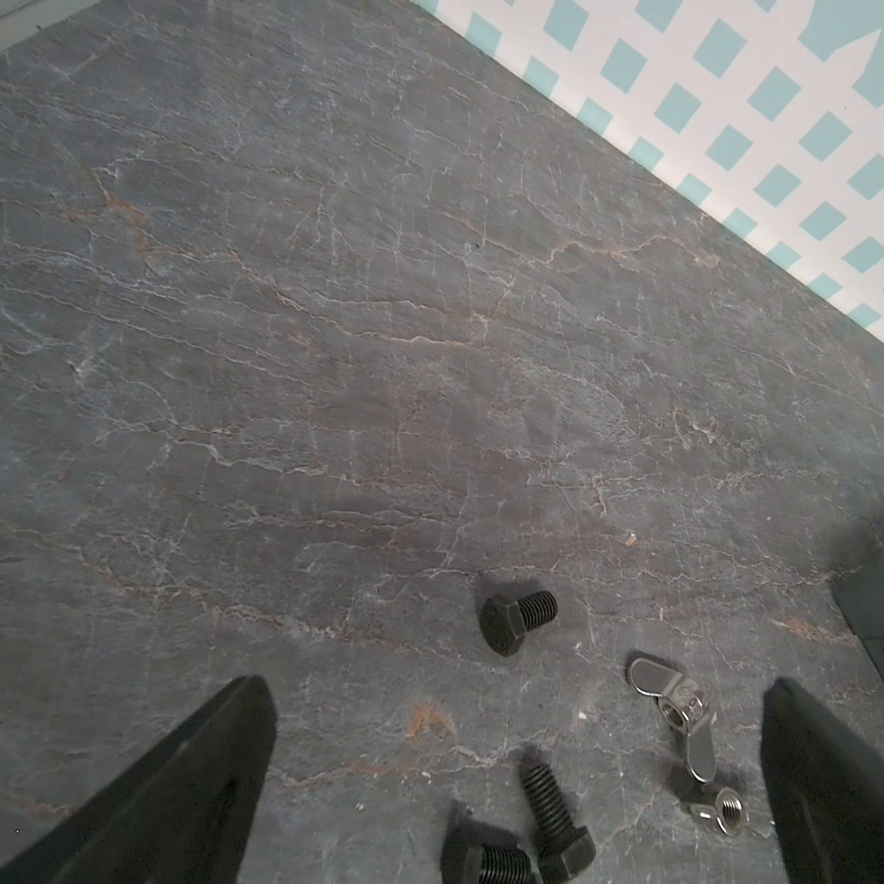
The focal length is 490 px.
**how far is the black screw away from the gripper tips
(in millimetres)**
122 mm.

**What's the z-distance of the wing nut from the camera (millimetres)?**
It's roughly 236 mm from the lens.

**Which way should the end effector shift to line up with the wing nut, left or right?**
For the wing nut, it's right.

